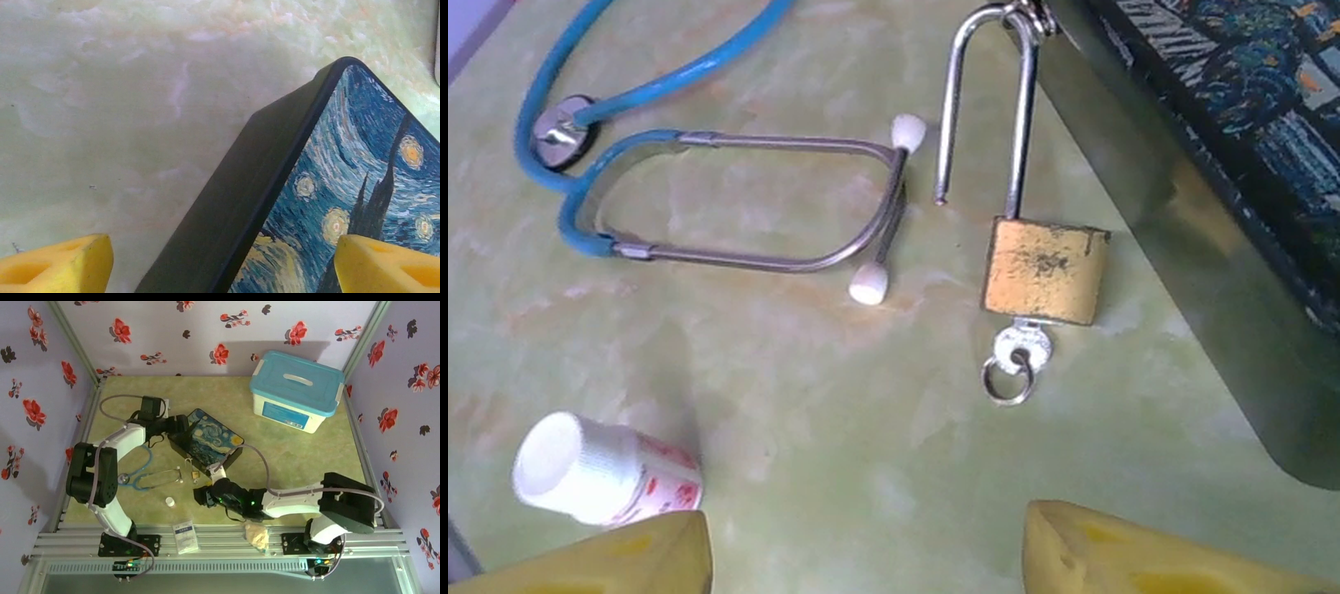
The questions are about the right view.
| the blue-tubed stethoscope at (651, 135) axial distance ahead of gripper (cm) | 23.0 |
| the key at (1015, 357) distance from fingertips (cm) | 9.9 |
| horizontal and vertical end effector correction for the starry-night tin at (1212, 86) (cm; count right and up as positive) | [5.4, 5.9] |
| side offset from the jaws to the small white cylinder at (595, 469) (cm; use signs: + is right) | -7.2 |
| planar gripper move to the brass padlock at (1047, 270) (cm; count right and up as positive) | [4.8, 0.6] |
